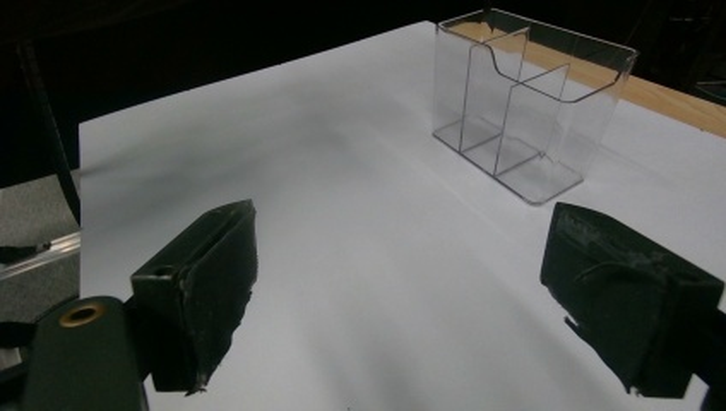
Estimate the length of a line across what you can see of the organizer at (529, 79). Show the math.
Physical size ≈ 13.0 cm
Opposite edges: (436, 83), (603, 132)
Size in the image = √((603 - 436)² + (132 - 83)²) = 174 px
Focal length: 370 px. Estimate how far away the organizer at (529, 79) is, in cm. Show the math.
Depth = focal length × physical size / size in the image = 370 × 13.0 / 174 = 27.6 cm
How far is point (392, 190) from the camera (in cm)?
30.4
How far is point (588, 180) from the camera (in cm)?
29.2
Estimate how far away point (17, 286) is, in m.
1.113
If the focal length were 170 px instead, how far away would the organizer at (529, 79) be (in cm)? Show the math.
Depth = focal length × physical size / size in the image = 170 × 13.0 / 174 = 12.7 cm
